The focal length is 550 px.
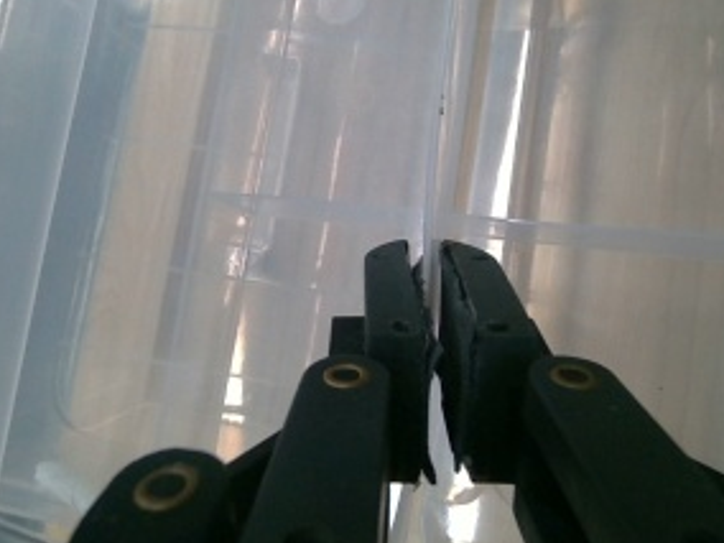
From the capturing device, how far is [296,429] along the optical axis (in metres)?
0.06

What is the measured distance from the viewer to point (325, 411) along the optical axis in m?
0.07

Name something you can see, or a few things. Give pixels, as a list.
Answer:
- thin clear wall (437, 144)

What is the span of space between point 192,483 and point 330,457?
0.01 meters

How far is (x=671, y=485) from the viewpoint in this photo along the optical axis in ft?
0.18

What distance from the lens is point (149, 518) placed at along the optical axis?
53 millimetres

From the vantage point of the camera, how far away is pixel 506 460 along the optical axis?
82 millimetres

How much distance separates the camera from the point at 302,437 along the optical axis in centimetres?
6.2

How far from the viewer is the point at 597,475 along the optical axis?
0.06 metres

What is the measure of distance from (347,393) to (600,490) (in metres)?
0.03

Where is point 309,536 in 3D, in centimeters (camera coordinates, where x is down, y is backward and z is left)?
(2.4, -5.1, 0.5)

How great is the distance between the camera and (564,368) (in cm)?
7.4

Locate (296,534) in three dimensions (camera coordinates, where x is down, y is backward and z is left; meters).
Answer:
(0.024, -0.051, 0.006)
